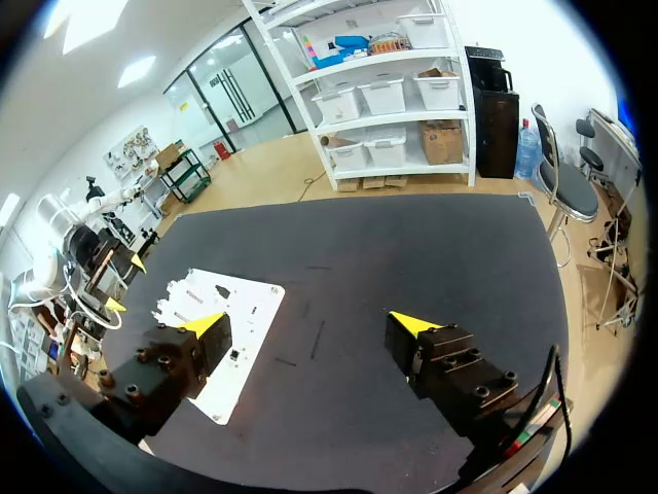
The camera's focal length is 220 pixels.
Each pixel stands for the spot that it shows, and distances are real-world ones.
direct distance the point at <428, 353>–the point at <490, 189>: 161.1 centimeters
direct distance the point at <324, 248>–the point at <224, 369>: 27.3 centimeters
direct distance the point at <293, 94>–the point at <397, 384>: 155.9 centimeters
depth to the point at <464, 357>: 6.1 centimeters
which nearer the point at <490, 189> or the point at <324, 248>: the point at <324, 248>
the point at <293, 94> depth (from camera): 122.0 centimeters
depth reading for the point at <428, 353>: 6.6 centimeters
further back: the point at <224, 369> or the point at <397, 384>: the point at <224, 369>
